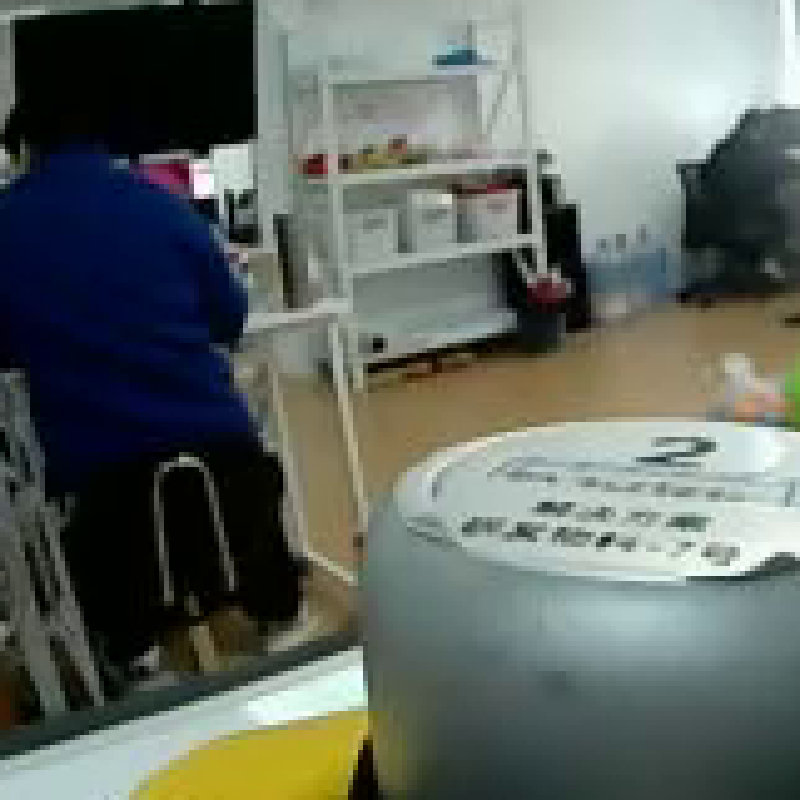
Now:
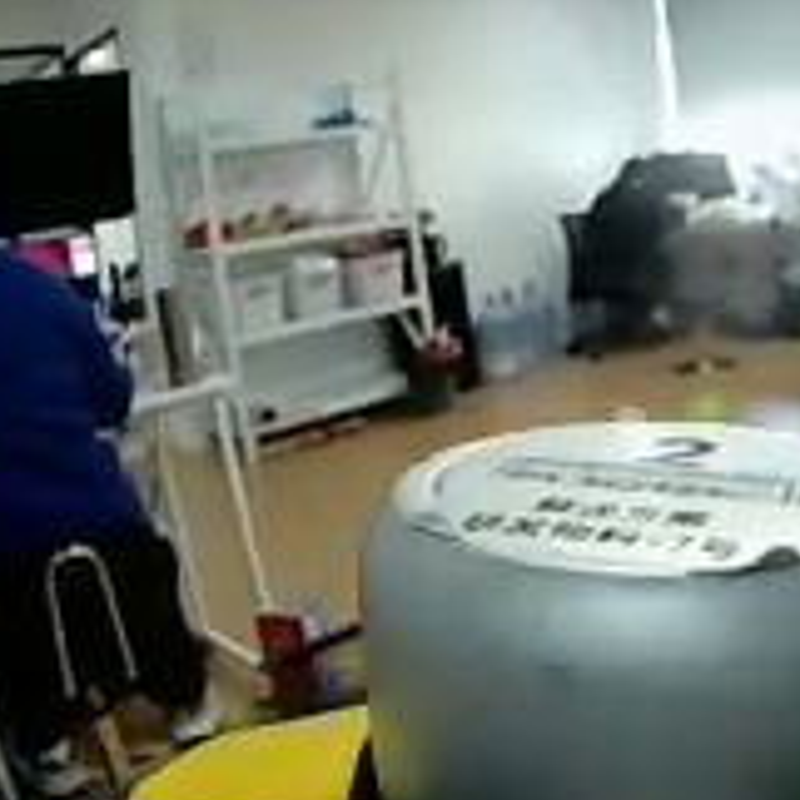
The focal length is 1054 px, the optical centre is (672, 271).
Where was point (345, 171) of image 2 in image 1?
[464, 108]
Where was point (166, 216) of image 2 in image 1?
[285, 144]
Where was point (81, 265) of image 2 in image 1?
[201, 187]
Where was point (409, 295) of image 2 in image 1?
[524, 234]
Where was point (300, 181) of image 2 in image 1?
[419, 116]
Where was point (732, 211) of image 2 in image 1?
out of view
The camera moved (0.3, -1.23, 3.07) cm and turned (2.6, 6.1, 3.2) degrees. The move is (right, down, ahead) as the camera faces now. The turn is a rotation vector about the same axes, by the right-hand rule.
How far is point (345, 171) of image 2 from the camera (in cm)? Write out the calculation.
In image 1: (464, 108)
Lens distortion: too large to triangulate
Depth by eye ≈ 518.4 cm
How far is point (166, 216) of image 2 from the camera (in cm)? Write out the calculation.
In image 1: (285, 144)
Lens distortion: too large to triangulate
Depth by eye ≈ 460.2 cm
